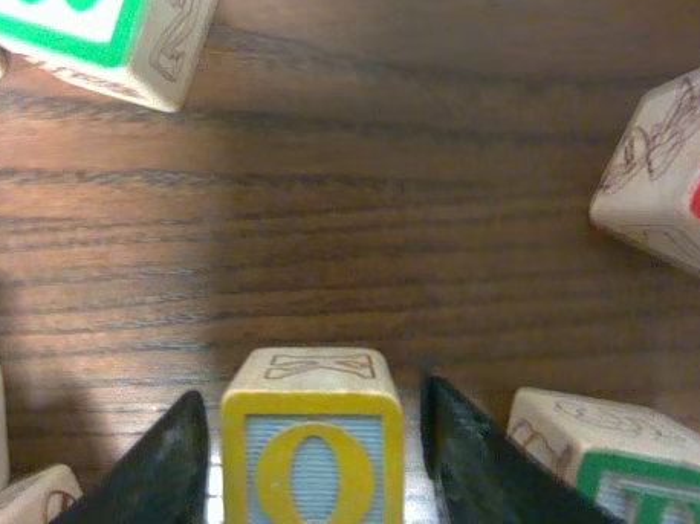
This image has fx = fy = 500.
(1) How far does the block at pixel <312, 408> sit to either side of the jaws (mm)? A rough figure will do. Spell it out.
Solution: two millimetres right
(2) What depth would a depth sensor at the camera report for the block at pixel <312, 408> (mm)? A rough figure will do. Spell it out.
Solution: seventy-nine millimetres
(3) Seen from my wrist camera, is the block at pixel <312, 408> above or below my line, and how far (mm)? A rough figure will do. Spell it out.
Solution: fourteen millimetres up
